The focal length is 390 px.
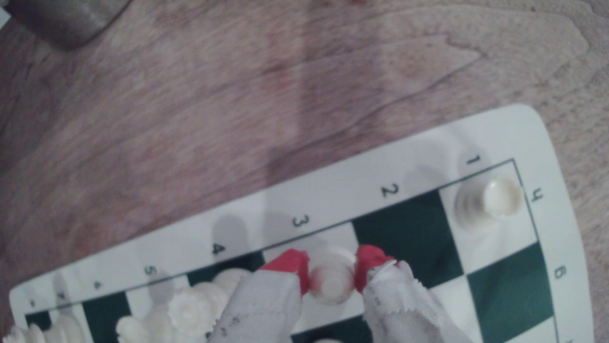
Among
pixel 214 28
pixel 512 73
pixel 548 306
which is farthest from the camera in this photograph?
pixel 214 28

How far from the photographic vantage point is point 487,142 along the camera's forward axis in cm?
15.5

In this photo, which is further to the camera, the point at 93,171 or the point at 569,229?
the point at 93,171

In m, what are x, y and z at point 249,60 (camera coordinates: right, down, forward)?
(-0.033, -0.057, 0.177)

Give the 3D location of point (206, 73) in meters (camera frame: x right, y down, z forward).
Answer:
(-0.055, -0.052, 0.179)

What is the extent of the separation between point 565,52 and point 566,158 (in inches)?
2.41

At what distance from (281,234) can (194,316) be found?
0.061 meters

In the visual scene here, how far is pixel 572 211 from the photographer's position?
0.469 ft

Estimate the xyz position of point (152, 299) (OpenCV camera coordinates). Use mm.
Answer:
(-78, 56, 160)

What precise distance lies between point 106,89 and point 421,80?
0.556ft

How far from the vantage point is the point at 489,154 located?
0.154 metres

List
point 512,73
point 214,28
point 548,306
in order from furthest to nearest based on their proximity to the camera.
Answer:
point 214,28, point 512,73, point 548,306

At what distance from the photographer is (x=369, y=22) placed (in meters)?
0.173

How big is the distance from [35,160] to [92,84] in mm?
68

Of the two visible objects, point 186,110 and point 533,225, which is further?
point 186,110

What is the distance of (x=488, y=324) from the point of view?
140 mm

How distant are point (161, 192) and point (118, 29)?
0.115 m

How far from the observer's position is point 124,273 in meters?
0.165

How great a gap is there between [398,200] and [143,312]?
5.06 inches

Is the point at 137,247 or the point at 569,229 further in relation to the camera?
the point at 137,247

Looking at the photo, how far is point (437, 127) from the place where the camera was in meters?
0.159

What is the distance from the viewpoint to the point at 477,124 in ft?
0.514

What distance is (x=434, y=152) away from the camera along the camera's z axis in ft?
0.515
